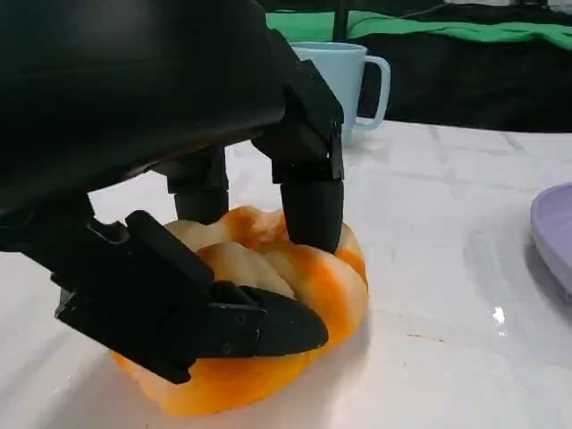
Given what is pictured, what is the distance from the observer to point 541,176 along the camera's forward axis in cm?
33.7

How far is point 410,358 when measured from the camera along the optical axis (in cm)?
15.8

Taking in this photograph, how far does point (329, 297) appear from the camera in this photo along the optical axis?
126 millimetres

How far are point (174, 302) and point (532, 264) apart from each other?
0.742 ft

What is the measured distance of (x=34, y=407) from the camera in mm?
133

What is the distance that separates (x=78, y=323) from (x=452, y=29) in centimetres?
70.5

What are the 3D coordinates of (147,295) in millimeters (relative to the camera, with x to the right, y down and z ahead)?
(-33, 18, 81)

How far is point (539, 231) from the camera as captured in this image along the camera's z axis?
0.204 metres

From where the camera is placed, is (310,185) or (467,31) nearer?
(310,185)

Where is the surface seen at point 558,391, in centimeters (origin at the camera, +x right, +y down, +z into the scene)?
(11.2, 7.4, 14.6)

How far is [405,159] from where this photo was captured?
36.1cm

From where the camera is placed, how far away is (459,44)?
590 mm

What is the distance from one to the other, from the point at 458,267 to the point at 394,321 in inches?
2.66

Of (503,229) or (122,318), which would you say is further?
(503,229)

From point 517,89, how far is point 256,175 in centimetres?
53.3

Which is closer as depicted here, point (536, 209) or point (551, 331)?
point (551, 331)

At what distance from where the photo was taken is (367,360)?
6.19 inches
